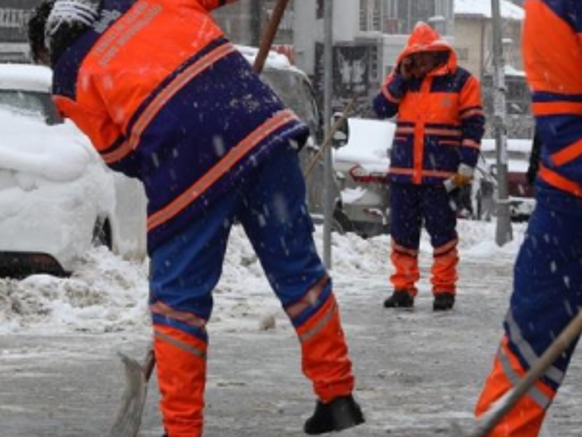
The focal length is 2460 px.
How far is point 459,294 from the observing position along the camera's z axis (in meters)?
16.4

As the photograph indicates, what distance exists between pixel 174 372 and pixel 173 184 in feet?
1.85

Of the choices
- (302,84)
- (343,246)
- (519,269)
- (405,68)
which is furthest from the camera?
(302,84)

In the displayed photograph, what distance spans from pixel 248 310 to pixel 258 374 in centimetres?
388

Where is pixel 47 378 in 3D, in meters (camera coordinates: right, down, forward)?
(-1.01, 0.66, 10.16)

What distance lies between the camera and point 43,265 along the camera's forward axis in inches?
573

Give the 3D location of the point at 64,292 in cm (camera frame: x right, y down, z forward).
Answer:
(-127, 42, 1378)

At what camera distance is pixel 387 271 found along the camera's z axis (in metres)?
19.4

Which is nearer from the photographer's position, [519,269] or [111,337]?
[519,269]

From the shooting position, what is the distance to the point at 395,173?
1502 centimetres

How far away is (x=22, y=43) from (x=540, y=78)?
42.7 m

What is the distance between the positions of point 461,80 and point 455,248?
1035 mm

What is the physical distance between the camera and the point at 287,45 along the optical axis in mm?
73076

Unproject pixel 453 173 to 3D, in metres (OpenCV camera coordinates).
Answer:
(0.98, -0.27, 14.90)

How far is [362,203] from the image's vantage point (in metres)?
25.9

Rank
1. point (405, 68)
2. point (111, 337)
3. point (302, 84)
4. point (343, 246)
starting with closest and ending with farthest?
point (111, 337), point (405, 68), point (343, 246), point (302, 84)

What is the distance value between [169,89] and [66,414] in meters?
1.90

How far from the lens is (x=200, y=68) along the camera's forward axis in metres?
7.41

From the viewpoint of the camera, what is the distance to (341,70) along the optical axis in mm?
19774

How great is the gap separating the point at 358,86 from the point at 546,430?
35.9ft

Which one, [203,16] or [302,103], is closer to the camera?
[203,16]

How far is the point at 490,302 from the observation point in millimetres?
15649

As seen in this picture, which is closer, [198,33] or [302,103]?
[198,33]
